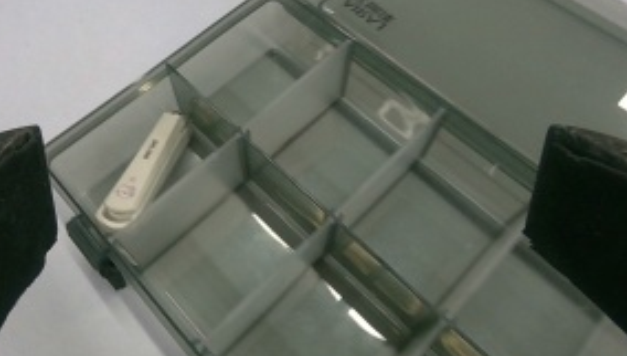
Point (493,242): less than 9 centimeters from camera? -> Nope
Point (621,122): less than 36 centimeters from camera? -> Yep
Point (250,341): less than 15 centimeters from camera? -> Nope
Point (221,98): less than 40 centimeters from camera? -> Yep
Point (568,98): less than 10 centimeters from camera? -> Nope
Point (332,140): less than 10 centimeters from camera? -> Nope
